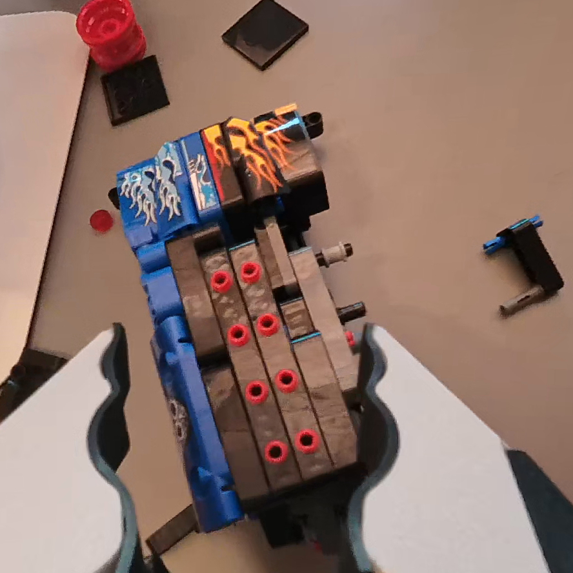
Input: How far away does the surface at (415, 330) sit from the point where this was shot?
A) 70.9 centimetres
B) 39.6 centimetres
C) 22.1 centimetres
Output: C
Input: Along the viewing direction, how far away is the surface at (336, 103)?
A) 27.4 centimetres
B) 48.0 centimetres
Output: A
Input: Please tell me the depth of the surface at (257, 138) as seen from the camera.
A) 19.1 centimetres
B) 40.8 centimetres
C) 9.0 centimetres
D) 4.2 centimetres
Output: A
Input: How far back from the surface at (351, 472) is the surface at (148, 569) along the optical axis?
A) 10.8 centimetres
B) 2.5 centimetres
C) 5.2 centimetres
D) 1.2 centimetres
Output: C
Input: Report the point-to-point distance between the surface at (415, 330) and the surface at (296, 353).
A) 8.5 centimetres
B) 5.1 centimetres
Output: A
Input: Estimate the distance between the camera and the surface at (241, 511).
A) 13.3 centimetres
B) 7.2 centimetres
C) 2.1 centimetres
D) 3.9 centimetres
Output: A
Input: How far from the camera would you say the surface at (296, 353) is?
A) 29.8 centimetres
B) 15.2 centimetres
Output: B
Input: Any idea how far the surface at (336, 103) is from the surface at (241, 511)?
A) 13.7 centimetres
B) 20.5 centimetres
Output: B
